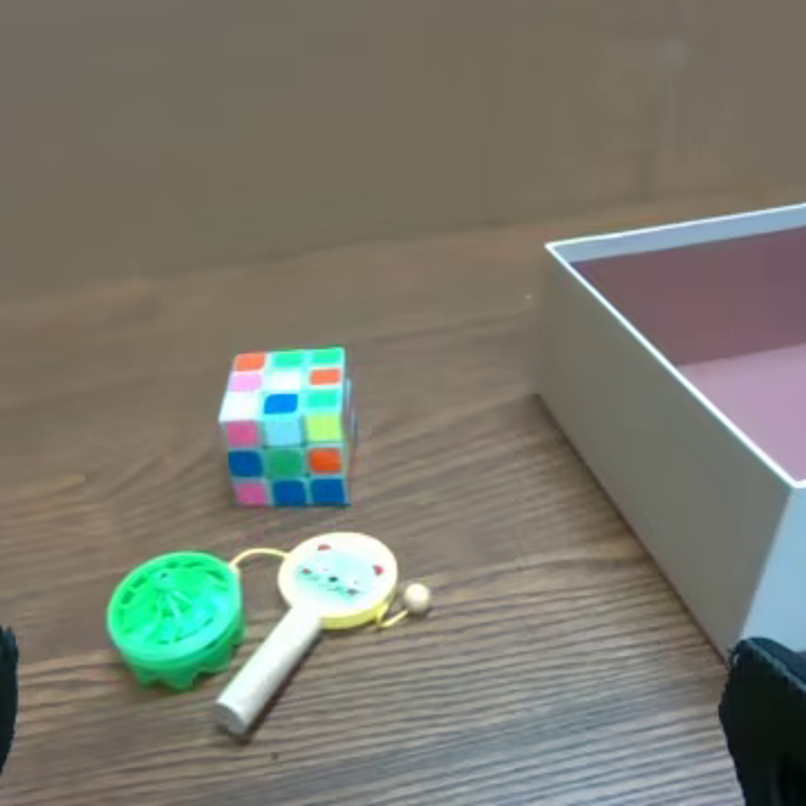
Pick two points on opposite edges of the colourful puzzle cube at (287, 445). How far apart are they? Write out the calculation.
Physical size ≈ 7.6 cm
Edges: (287, 350), (287, 504)
Apparent size = 504 − 350 = 154 px
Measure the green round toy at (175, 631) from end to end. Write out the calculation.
Physical size ≈ 5.4 cm
Edges: (175, 554), (175, 688)
Apparent size = 688 − 554 = 134 px
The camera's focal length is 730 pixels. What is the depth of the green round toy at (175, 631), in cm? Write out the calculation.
Distance from the camera = focal length × physical size ÷ apparent size = 730 × 5.4 ÷ 134 = 29.4 cm
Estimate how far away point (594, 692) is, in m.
0.265
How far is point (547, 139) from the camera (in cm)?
60.6
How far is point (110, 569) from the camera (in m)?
0.333
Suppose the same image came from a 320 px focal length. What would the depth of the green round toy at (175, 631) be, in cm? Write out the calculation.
Distance from the camera = focal length × physical size ÷ apparent size = 320 × 5.4 ÷ 134 = 12.9 cm
